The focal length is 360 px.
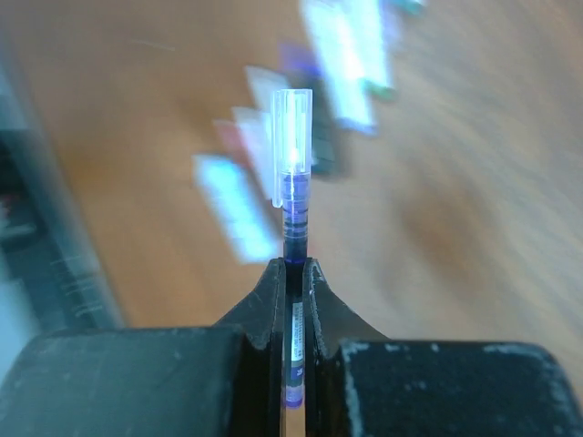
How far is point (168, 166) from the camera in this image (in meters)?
0.341

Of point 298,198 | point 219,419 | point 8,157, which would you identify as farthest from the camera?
point 8,157

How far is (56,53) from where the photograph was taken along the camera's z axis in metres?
0.406

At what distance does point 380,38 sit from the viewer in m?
0.243

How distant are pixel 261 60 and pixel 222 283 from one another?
0.193 metres

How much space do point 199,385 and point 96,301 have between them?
1.403 ft

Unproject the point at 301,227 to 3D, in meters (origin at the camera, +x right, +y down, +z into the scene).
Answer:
(0.001, 0.001, 0.131)

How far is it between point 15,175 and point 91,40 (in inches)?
7.44

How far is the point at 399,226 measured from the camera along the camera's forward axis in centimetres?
25.1

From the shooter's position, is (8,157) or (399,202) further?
(8,157)

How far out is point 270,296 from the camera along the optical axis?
10.1cm

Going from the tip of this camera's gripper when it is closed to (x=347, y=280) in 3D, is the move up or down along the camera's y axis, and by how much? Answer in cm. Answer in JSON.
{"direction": "down", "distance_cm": 2.5}

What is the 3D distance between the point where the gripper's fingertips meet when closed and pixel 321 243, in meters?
0.129

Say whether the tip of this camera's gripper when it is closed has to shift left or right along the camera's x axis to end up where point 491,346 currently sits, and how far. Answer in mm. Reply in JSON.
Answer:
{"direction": "right", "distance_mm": 20}

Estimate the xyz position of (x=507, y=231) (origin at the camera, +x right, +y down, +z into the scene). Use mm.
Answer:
(131, 5, 223)

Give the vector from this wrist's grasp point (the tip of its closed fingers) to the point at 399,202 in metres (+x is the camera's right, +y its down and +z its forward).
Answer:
(0.072, -0.033, 0.101)

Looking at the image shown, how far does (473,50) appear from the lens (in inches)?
8.93

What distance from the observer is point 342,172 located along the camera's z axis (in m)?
0.268

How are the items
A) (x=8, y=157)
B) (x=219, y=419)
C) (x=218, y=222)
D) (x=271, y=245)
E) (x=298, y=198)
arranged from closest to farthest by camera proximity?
(x=219, y=419)
(x=298, y=198)
(x=271, y=245)
(x=218, y=222)
(x=8, y=157)

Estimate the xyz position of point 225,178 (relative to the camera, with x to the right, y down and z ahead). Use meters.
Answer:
(-0.063, -0.039, 0.311)

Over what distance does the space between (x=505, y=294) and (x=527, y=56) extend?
0.482 feet

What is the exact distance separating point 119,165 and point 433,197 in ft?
1.008

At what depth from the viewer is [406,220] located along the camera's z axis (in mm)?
249

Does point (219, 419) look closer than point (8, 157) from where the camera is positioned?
Yes

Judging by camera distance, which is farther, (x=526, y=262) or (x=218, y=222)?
(x=218, y=222)

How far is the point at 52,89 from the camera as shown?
0.413 meters

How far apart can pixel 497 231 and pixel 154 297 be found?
0.308m
